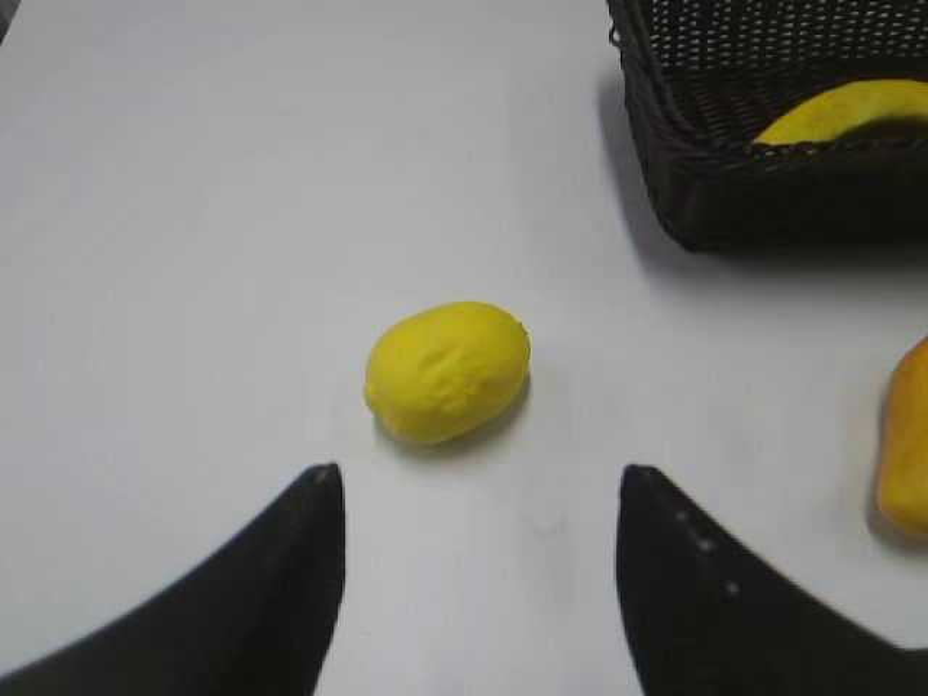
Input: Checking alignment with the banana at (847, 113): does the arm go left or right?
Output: right
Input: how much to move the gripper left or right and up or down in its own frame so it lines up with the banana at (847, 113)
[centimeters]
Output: right by 21.1 centimeters, then up by 4.4 centimeters
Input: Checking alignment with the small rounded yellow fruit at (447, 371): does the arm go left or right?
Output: left
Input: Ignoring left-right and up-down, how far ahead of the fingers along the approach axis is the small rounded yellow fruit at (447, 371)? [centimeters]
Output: approx. 19.5 centimeters
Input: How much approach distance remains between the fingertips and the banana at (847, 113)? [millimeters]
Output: approx. 324 millimeters
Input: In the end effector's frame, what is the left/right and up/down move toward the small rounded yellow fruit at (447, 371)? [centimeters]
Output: left by 1.3 centimeters, then down by 6.0 centimeters
